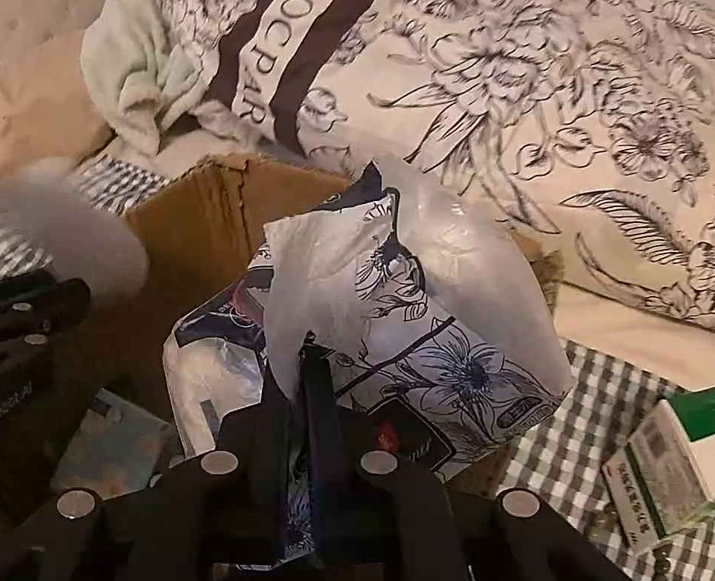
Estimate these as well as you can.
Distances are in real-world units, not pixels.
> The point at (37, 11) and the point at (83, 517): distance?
55.6 inches.
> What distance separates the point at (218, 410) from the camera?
5.3 inches.
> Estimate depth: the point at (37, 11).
34.4 inches.
